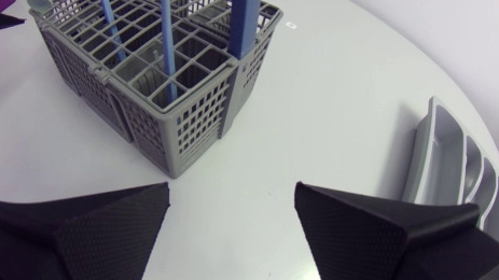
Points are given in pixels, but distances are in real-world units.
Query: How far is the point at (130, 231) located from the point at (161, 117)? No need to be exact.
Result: 8 cm
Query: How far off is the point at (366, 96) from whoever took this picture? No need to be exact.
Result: 34 cm
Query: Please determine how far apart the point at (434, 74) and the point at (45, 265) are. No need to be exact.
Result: 65 cm
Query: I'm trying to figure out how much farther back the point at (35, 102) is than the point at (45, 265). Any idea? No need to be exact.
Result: 19 cm
